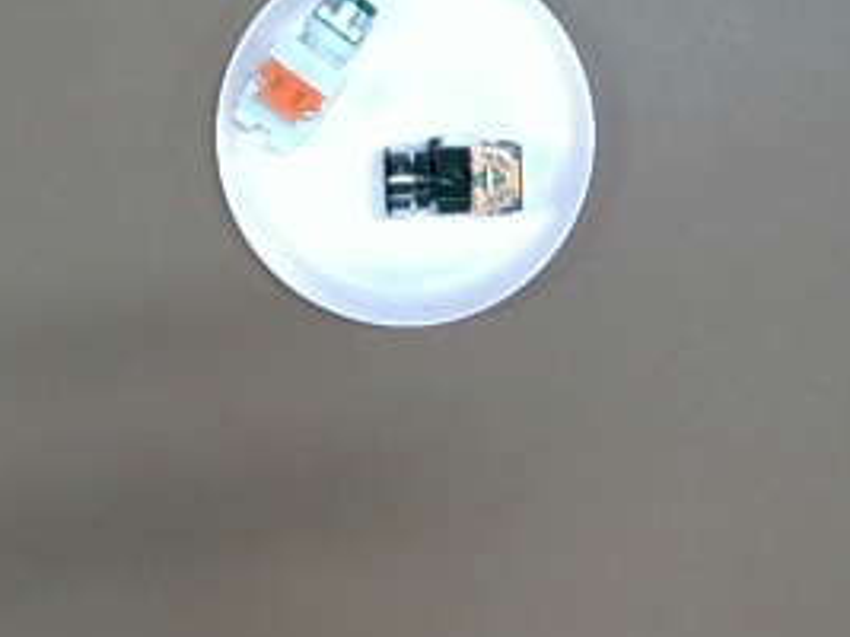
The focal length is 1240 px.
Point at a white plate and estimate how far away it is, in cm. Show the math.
Location: (469, 62)
Endpoints: (218, 135), (593, 135)
Size in the image = 593 - 218 = 375 px
Physical size ~ 18.4 cm
Depth = focal length * physical size / size in the image = 1240 * 18.4 / 375 = 60.8 cm
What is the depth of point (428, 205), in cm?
61.1
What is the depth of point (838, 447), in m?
0.637
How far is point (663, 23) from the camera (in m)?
0.605
